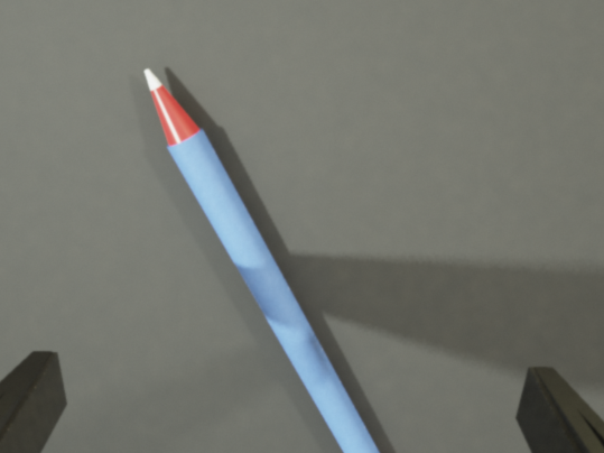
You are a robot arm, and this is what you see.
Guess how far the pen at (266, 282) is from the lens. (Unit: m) 0.125m
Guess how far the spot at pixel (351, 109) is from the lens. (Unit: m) 0.115m
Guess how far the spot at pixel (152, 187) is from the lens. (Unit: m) 0.125m
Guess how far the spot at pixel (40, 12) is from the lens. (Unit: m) 0.110m
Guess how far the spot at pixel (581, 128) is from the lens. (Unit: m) 0.114m
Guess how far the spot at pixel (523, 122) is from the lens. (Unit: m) 0.114m
